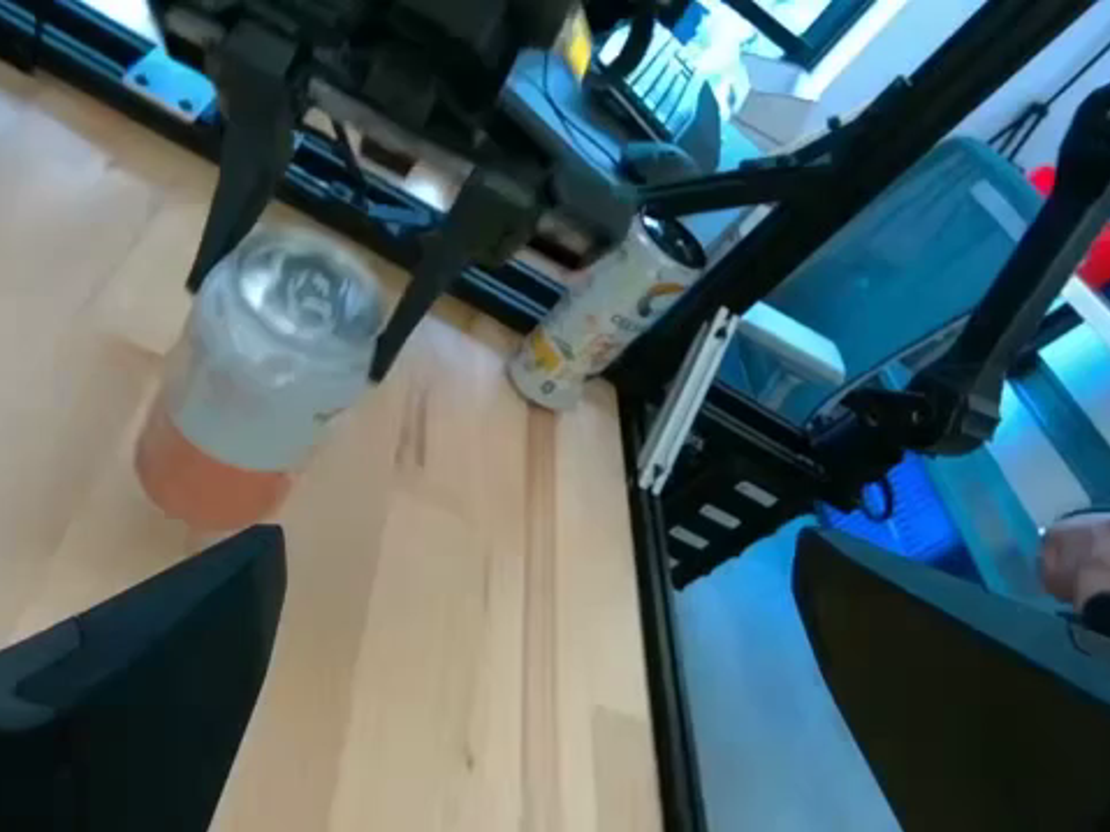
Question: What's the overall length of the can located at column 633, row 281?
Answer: close to 15.7 centimetres

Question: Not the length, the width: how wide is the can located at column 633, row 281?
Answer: About 5.5 centimetres.

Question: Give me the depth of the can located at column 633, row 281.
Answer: The depth is 47.7 centimetres.

